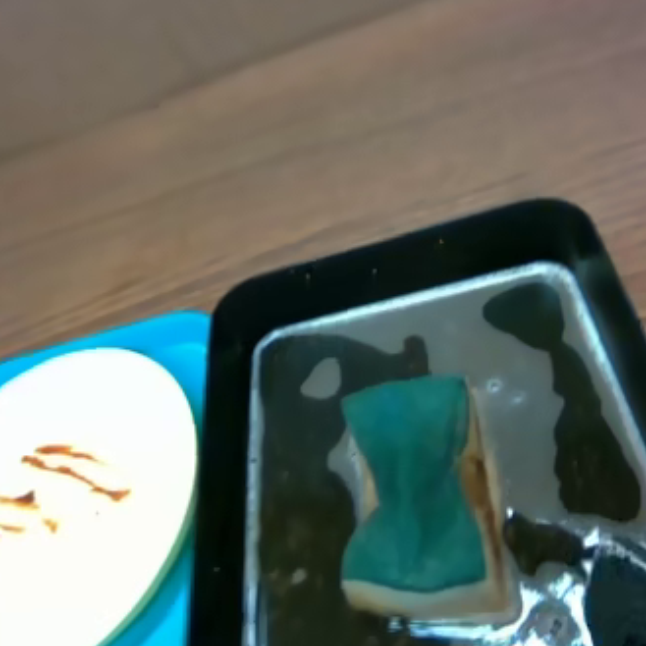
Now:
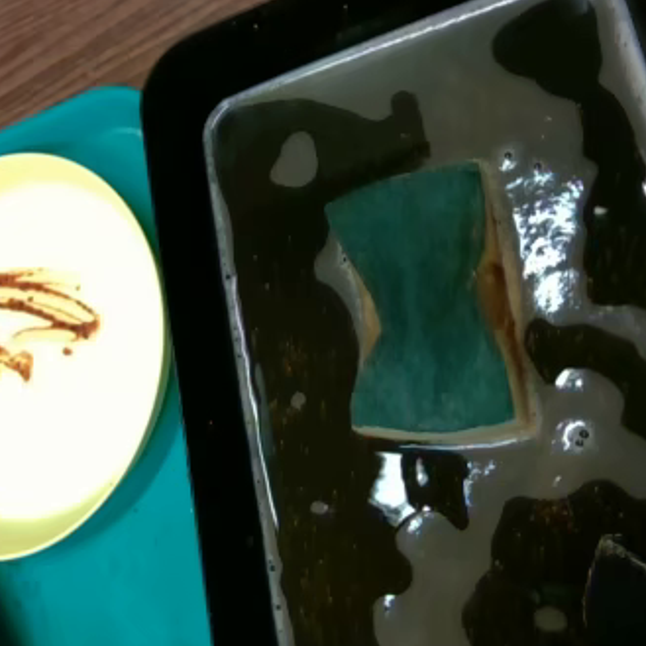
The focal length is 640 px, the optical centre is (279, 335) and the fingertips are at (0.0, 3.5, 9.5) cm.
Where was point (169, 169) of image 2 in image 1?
[223, 372]
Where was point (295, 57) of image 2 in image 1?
[334, 304]
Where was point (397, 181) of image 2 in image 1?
[401, 384]
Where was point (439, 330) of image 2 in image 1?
[426, 502]
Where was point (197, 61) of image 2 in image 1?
[258, 296]
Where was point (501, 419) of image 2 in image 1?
[474, 579]
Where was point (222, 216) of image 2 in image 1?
[257, 414]
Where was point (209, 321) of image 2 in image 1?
[231, 490]
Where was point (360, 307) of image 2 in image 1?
[362, 492]
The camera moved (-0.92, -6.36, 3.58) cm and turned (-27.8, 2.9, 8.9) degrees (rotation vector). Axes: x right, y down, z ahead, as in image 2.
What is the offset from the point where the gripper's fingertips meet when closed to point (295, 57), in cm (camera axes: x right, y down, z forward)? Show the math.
In image 1: (334, 304)
Lens distortion: small
Without the rotation = (334, 304) rotated by (27.8, -2.9, -8.9) degrees = (274, -49)
Shift in y = -49 − 57 = -106 px
Pixels from centre = -49 − 335 = -384 px
Depth = (focal length × move down − pixels from centre × move ahead) / shift = (640 × (-6.36) − (-384) × 3.58) / (-106) = (-4070.4 − (-1374.72)) / (-106) = -2695.68 / (-106) = 25.4 cm
Right of the camera = (x − centre x) × depth / focal length = (295 − 279) × 25.4 / 640 = 0.6 cm
Down from the camera = (y − centre y) × depth / focal length = (57 − 335) × 25.4 / 640 = -11.0 cm
From the fingertips = (right, down, depth) − fingertips = (0.6, -11.0, 25.4) − (0.0, 3.5, 9.5) = (0.6, -14.5, 15.9) cm
If I closed now, would that point be between the fingertips? no
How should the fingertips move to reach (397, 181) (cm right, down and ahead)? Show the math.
In image 1: (401, 384)
Lens distortion: small
Without the rotation = (401, 384) rotated by (27.8, -2.9, -8.9) degrees = (358, 40)
Shift in y = 40 − 181 = -141 px
Pixels from centre = 40 − 335 = -295 px
Depth = (focal length × move down − pixels from centre × move ahead) / shift = (640 × (-6.36) − (-295) × 3.58) / (-141) = (-4070.4 − (-1056.1)) / (-141) = -3014.3 / (-141) = 21.4 cm
Right of the camera = (x − centre x) × depth / focal length = (397 − 279) × 21.4 / 640 = 3.9 cm
Down from the camera = (y − centre y) × depth / focal length = (181 − 335) × 21.4 / 640 = -5.1 cm
From the fingertips = (right, down, depth) − fingertips = (3.9, -5.1, 21.4) − (0.0, 3.5, 9.5) = (3.9, -8.6, 11.9) cm
If I closed now, would that point be between the fingertips? no
